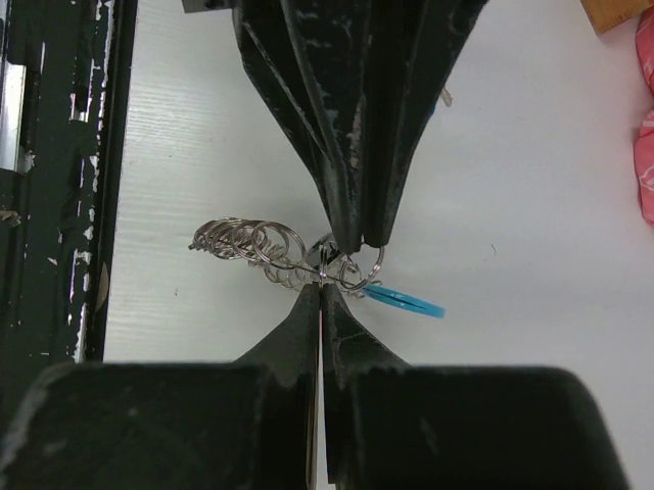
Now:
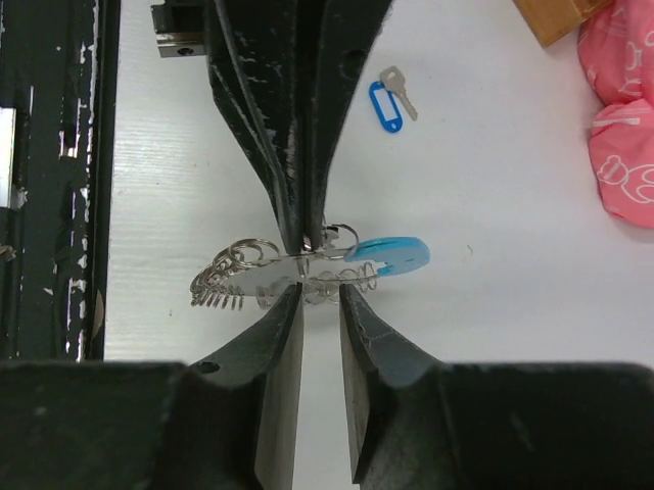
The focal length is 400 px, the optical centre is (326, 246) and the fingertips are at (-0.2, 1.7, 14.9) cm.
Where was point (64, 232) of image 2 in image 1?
[72, 201]
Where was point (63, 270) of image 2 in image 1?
[69, 240]
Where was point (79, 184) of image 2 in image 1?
[88, 151]
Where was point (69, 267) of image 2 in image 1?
[75, 238]
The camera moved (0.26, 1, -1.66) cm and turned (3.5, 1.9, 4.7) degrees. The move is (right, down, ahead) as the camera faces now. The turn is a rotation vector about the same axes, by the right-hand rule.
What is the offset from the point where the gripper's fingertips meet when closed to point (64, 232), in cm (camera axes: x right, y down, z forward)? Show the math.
Match in image 1: (72, 201)
Lens distortion: small
Without the rotation = (72, 201) rotated by (-3.5, -1.9, -4.7) degrees = (52, 247)
Disparity in y = 247 - 232 = 15 px
Pixels from centre = 247 - 246 = 1 px
Depth = (focal length · move down - pixels from centre · move ahead) / disparity = (400 · 1 - 1 · (-1.66)) / 15 = (400 - (-1.66)) / 15 = 401.66 / 15 = 26.8 cm
Right of the camera ≈ -17.7 cm
Down from the camera ≈ -1.0 cm
From the fingertips = (right, down, depth) - fingertips = (-17.7, -1.0, 26.8) - (-0.2, 1.7, 14.9) = (-17.5, -2.7, 11.9) cm
Is that point where the fingertips would close? no
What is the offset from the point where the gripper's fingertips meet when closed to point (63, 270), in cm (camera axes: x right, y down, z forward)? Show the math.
Match in image 1: (69, 240)
Lens distortion: small
Without the rotation = (69, 240) rotated by (-3.5, -1.9, -4.7) degrees = (51, 287)
Disparity in y = 287 - 270 = 17 px
Pixels from centre = 287 - 246 = 41 px
Depth = (focal length · move down - pixels from centre · move ahead) / disparity = (400 · 1 - 41 · (-1.66)) / 17 = (400 - (-68.06)) / 17 = 468.06 / 17 = 27.5 cm
Right of the camera ≈ -18.3 cm
Down from the camera ≈ 1.7 cm
From the fingertips = (right, down, depth) - fingertips = (-18.3, 1.7, 27.5) - (-0.2, 1.7, 14.9) = (-18.1, 0.0, 12.6) cm
Is that point where the fingertips would close? no
